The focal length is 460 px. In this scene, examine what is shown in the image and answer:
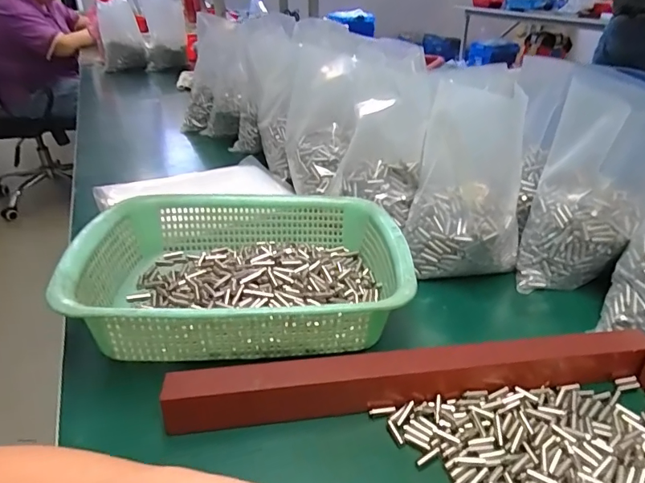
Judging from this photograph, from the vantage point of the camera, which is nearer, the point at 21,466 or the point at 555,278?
the point at 21,466

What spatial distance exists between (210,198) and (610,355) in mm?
429

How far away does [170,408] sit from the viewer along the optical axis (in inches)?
13.18

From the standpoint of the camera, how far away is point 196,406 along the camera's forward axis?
1.104 ft

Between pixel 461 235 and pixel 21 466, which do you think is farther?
pixel 461 235

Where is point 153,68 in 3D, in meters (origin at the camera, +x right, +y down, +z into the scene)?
(-0.536, -0.552, 1.515)

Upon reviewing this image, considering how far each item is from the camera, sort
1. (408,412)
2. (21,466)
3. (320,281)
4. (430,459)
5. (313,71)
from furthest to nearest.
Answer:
(313,71) > (320,281) > (408,412) > (430,459) > (21,466)

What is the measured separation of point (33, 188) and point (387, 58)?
2354mm

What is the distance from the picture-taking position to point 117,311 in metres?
0.342

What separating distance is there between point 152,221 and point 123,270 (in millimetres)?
71

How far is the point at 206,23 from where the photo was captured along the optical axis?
96.4cm

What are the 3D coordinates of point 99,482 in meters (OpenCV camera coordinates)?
(-0.114, 0.124, 0.247)

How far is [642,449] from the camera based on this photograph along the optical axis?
0.306m

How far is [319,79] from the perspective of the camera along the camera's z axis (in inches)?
26.86

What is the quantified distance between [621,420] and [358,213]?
0.326 m

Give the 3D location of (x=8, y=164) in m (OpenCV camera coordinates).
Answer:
(-1.454, -0.358, 2.276)

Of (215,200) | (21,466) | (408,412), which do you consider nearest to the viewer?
(21,466)

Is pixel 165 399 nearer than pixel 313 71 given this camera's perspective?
Yes

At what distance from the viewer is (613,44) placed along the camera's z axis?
190.9 centimetres

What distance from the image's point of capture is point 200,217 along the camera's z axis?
1.759 ft

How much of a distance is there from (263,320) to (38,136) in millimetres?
2249

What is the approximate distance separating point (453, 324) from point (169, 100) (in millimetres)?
1088

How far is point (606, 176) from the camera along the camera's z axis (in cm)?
49.0
